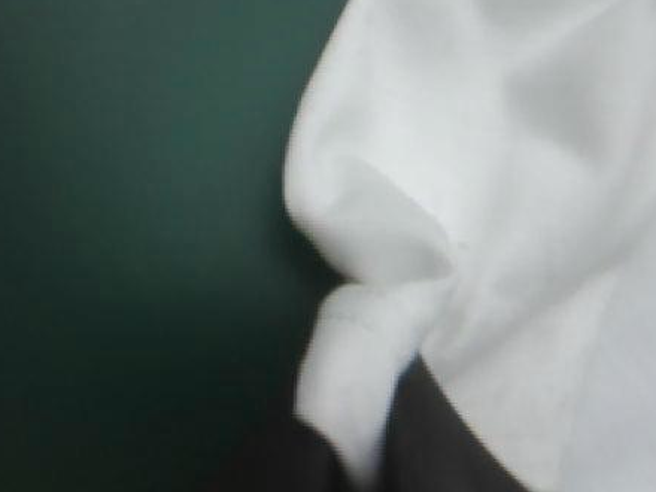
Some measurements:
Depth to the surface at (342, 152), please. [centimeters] 14.1
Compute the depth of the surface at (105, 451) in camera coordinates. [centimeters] 13.5
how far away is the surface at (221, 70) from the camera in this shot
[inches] 5.7
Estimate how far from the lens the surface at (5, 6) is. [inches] 5.5
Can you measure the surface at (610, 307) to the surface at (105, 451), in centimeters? 10.1
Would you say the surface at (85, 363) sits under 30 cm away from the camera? Yes
